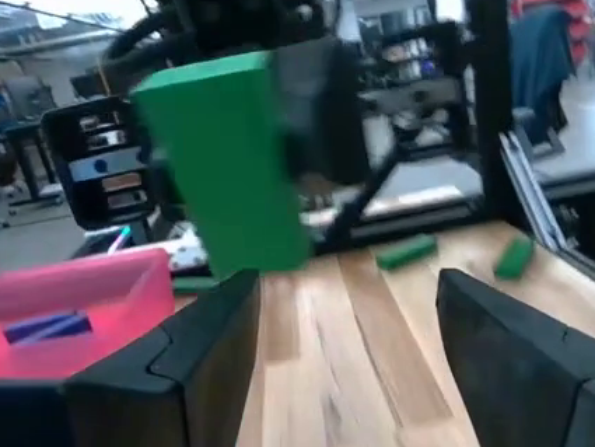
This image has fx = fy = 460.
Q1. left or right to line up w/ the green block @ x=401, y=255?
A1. right

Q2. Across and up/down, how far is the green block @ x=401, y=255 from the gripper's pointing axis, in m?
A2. 0.090 to the right, 0.169 down

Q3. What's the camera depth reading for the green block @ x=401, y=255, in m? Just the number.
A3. 0.523

